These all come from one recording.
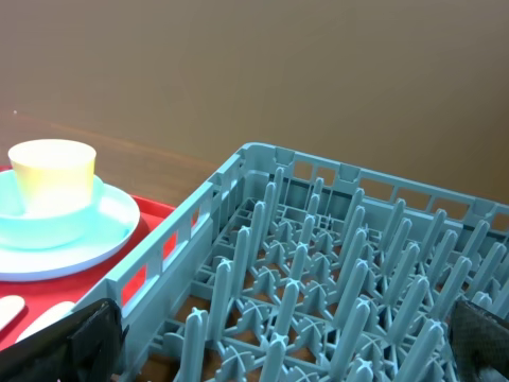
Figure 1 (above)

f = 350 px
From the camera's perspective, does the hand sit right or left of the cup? right
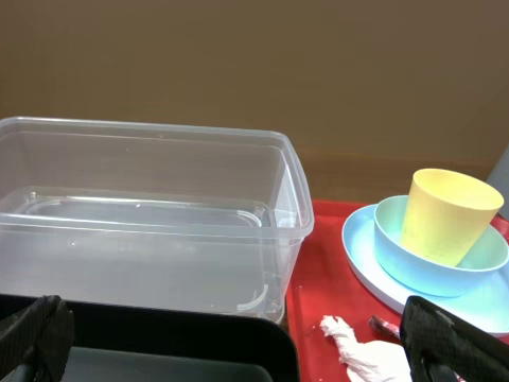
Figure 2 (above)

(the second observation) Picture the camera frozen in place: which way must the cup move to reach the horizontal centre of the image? left
